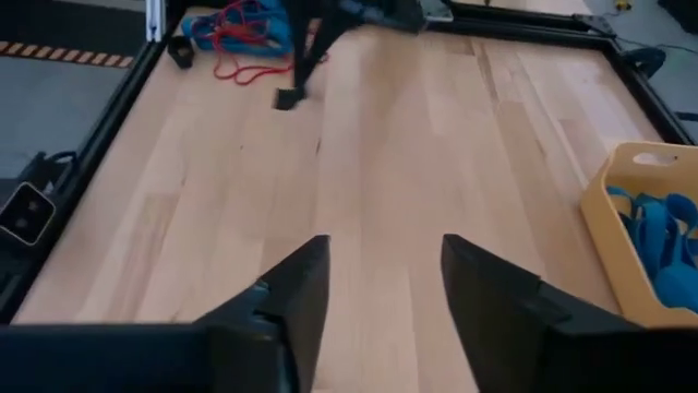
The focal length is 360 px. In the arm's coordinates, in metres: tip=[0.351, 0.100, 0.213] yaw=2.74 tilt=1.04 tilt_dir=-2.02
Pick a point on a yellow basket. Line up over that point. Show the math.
Yellow basket: pixel (652, 168)
Spot straight below the gripper: (340, 388)
Offset right in the image ≈ 0.337 m
Offset up in the image ≈ 0.209 m
Image right, in the arm's axes = (cos(yaw), sin(yaw)) = (cos(2.74), sin(2.74)) = (-0.920, 0.391)
Image up, in the arm's axes = (-sin(yaw), cos(yaw)) = (-0.391, -0.920)
Move = offset right · image right + offset up · image up = 0.337 · (-0.920, 0.391) + 0.209 · (-0.391, -0.920) = (-0.392, -0.061) m
Target = tip + move = (0.351, 0.100) + (-0.392, -0.061) = (-0.041, 0.039) m
Distance to move = √((-0.392)² + (-0.061)²) = 0.397 m
Already lined up (within 0.02 m)? 0.397 ≥ 0.02, so no
